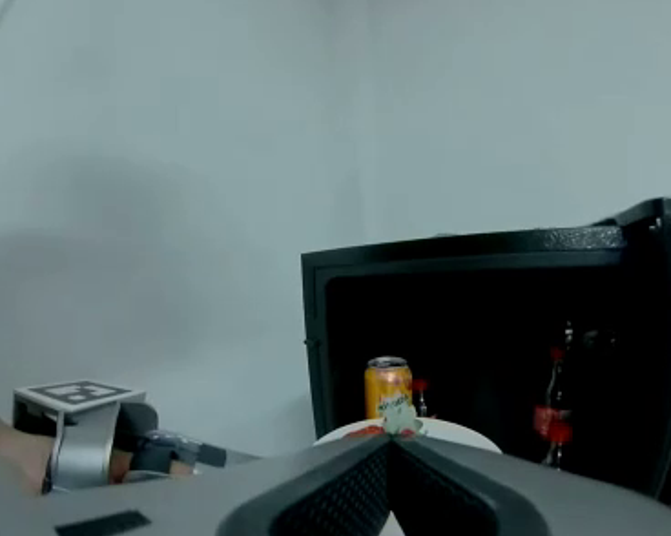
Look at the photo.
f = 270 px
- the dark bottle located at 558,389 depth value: 25.4cm
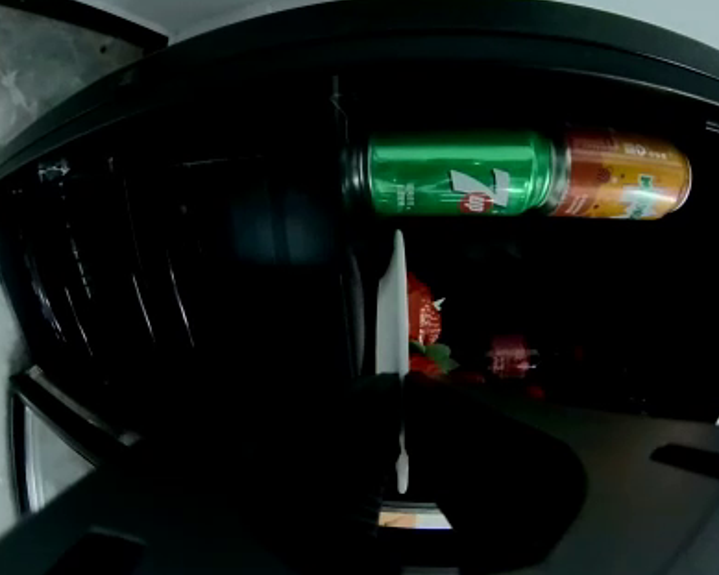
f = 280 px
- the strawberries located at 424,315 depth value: 15.0cm
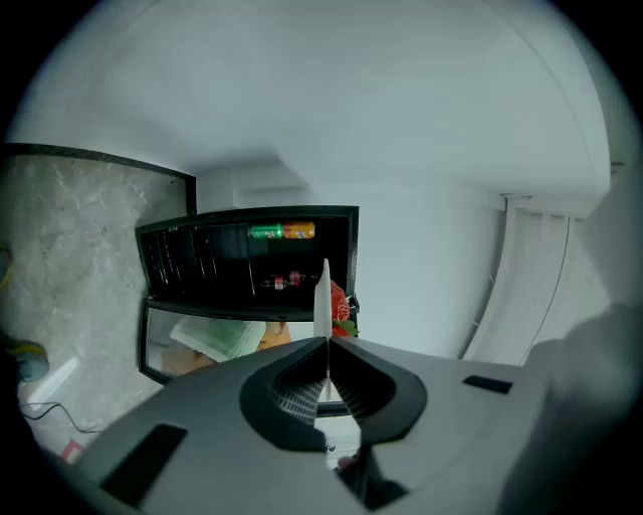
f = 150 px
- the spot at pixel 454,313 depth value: 115.0cm
